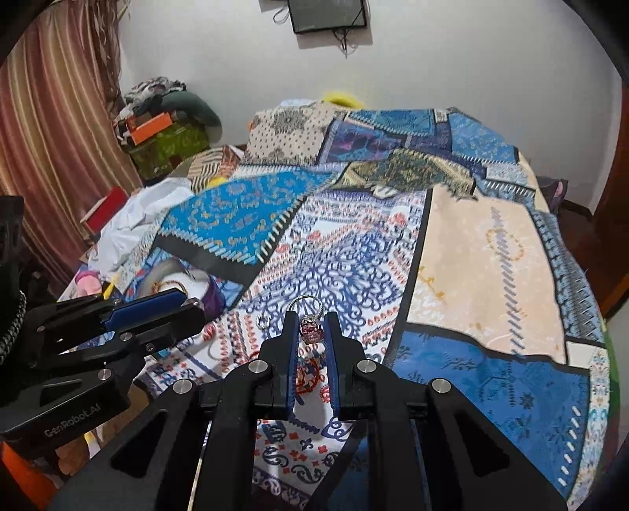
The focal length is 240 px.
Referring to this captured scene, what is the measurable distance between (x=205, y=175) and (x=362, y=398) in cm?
112.0

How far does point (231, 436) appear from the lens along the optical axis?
1.88 inches

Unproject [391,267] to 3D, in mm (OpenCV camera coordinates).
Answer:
(70, 6, 192)

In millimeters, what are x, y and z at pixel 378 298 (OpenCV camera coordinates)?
(53, 29, 174)

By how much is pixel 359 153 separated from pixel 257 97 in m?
1.191

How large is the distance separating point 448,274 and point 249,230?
0.243 meters

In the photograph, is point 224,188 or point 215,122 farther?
point 215,122

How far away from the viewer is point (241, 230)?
0.321 m

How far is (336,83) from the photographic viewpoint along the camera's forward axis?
1142mm

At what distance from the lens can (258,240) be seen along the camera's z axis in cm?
30.0

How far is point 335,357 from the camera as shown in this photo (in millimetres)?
85

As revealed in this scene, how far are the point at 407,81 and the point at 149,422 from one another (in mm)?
1541

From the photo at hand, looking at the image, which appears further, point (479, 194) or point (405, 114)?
point (405, 114)

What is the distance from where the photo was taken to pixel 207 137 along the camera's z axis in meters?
1.606

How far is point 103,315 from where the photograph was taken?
108 mm

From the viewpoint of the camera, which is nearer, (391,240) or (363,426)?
(363,426)

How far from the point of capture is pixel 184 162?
1078 millimetres

